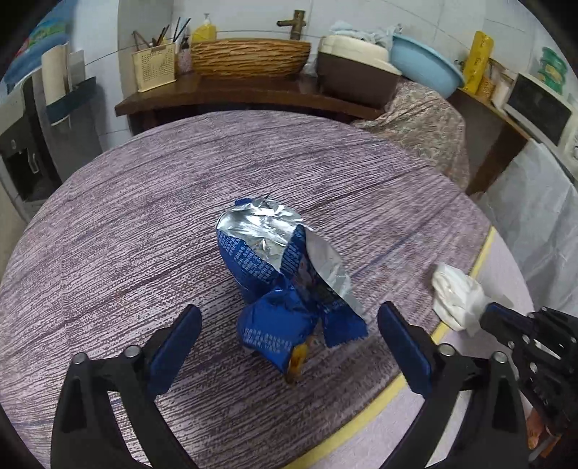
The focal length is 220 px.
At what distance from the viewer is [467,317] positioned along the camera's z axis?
147 millimetres

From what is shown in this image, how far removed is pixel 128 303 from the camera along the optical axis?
0.130 metres

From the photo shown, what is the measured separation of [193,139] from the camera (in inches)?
10.42

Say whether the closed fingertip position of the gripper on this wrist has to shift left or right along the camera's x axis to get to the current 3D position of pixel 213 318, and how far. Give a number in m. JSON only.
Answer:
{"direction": "left", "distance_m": 0.052}

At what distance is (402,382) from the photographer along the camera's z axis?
126 mm

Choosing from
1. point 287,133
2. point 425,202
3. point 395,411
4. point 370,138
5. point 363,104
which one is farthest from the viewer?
point 363,104

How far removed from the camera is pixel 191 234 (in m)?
0.176

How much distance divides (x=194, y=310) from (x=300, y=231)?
0.239 ft

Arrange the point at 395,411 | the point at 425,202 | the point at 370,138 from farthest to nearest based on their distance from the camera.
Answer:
the point at 370,138, the point at 425,202, the point at 395,411

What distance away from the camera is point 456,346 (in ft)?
0.473

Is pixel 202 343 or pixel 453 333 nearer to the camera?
pixel 202 343

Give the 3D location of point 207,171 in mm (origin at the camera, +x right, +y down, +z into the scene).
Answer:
(-92, -79, 227)

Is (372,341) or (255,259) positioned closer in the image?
(255,259)

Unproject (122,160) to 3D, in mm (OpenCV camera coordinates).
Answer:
(-232, -113, 225)

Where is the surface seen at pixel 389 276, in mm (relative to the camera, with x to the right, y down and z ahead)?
(87, 31, 180)

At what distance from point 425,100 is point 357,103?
0.739 ft

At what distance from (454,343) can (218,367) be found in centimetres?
20.0

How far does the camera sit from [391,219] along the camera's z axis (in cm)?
22.5

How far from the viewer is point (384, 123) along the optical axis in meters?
0.530

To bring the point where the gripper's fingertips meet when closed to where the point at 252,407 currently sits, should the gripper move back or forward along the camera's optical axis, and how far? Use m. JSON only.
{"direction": "back", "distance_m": 0.023}

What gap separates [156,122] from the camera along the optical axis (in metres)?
0.519

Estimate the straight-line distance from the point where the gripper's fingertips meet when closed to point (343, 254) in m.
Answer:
0.076

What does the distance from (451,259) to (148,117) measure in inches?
31.54

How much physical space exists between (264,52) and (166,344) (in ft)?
2.071

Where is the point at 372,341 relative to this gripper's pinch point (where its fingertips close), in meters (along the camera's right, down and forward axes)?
(0.061, 0.039, 0.014)

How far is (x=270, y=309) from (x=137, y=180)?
21.9 cm

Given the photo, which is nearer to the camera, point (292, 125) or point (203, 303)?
point (203, 303)
